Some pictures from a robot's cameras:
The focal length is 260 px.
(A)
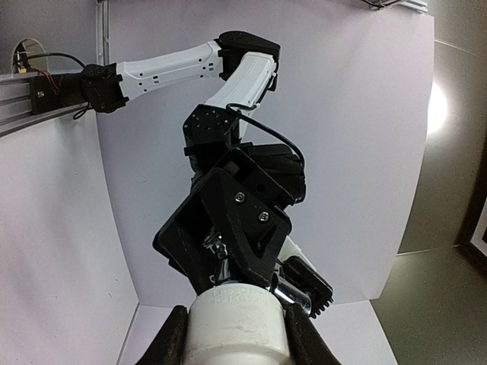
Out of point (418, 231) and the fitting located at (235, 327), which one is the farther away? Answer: point (418, 231)
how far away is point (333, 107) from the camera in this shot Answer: 639 mm
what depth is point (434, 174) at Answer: 1110 mm
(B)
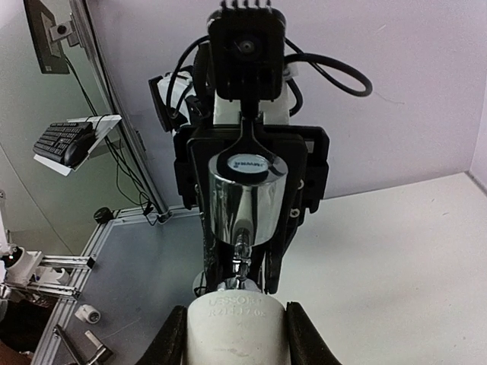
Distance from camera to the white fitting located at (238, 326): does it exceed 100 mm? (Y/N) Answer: N
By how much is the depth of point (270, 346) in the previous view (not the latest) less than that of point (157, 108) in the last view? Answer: 421 mm
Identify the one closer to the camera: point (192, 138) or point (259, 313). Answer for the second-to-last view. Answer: point (259, 313)
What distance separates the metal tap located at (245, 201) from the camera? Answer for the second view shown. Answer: 89 mm
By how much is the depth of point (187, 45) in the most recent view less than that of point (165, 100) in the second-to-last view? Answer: 90 mm
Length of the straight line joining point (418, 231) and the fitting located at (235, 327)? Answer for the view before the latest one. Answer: 1576 mm
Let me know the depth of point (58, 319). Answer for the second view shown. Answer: 534 mm
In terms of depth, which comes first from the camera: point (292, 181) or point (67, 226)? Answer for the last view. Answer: point (292, 181)
